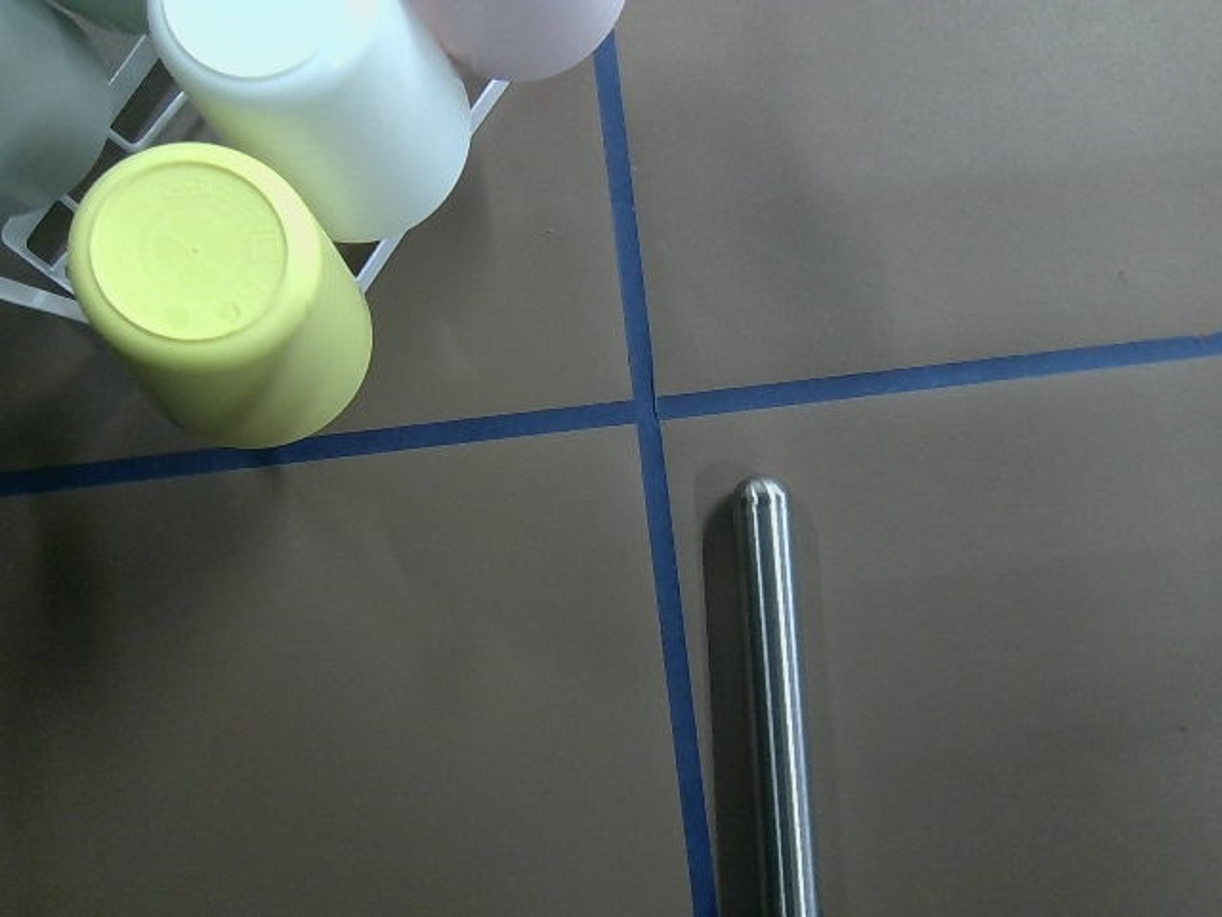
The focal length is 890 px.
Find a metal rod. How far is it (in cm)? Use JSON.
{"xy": [760, 507], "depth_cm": 35.2}
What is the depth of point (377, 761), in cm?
36.4
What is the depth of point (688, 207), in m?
0.371
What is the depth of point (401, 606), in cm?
36.6
